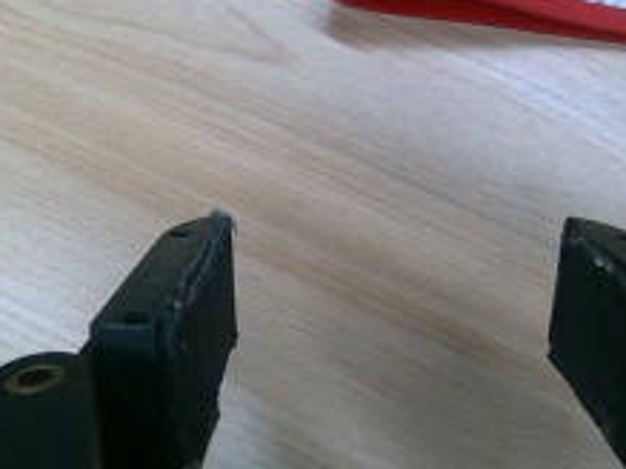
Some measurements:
camera depth of pixel <7, 218> = 5.4 inches
pixel <84, 155> observed depth = 5.4 inches
estimated depth of pixel <487, 204> = 5.0 inches
pixel <84, 155>–pixel <493, 450> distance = 4.2 inches
pixel <493, 450> distance to camera = 4.8 inches
3D dist pixel <487, 204> to pixel <584, 127> = 1.0 inches
